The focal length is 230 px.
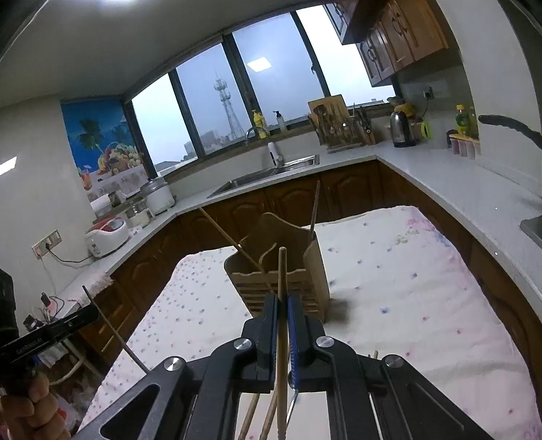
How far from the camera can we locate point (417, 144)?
1.139 meters

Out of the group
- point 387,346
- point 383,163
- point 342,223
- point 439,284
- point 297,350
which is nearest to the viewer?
point 297,350

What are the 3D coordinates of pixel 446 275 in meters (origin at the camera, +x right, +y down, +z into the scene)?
(0.324, 0.094, 0.314)

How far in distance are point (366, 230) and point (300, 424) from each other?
1.558 ft

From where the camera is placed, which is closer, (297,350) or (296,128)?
(297,350)

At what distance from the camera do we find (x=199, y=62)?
1761mm

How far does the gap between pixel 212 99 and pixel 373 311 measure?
218.2 cm

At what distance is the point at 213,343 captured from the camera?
0.378 m

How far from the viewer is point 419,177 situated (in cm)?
64.2

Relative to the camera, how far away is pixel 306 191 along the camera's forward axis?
53.41 inches

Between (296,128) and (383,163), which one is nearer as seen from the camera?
(383,163)

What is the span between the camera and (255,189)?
1.403 metres

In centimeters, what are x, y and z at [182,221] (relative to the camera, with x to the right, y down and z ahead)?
(-66.5, 0.1, 161.4)

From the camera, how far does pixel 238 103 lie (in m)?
1.886

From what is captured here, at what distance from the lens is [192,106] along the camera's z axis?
195.8cm

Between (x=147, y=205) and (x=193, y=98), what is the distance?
1.126 meters

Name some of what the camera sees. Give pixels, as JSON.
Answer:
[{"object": "pale wooden chopstick", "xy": [282, 275]}]

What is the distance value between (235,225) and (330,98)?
1174mm
